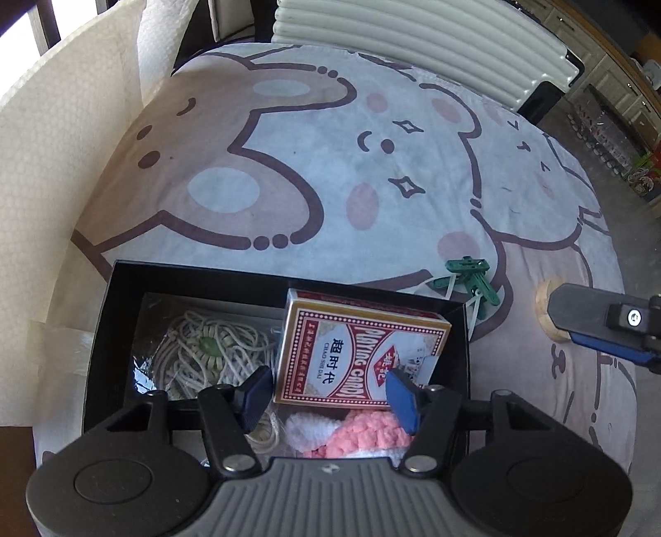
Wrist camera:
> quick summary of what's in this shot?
A gripper reaches over an open black box holding a red and white carton, a coiled pale cord and a fluffy pink and white item, on a table with a cartoon-bear cloth.
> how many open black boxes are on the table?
Just one
> Depth estimate for the spot at pixel (x=561, y=334), please. Give it in cm. Answer in a sentence.
That's 24 cm.
> Estimate the real-world distance between the spot at pixel (x=482, y=74) and the open black box @ (x=289, y=281). Give it in cm. Tell me briefly.
Estimated: 45 cm.
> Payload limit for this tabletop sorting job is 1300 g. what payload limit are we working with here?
The payload limit is 1300 g.
> Which is closer to the camera if you compare the spot at pixel (x=129, y=90) and the red playing-card deck @ (x=360, y=351)? Answer in a sentence.
The red playing-card deck @ (x=360, y=351) is nearer.
> Give me the range from the camera to the open black box @ (x=289, y=281). Give it in cm. Tell me briefly.
Approximately 15 cm.
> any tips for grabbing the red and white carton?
Grip it lightly by opposite sides so the cardboard doesn't crush.
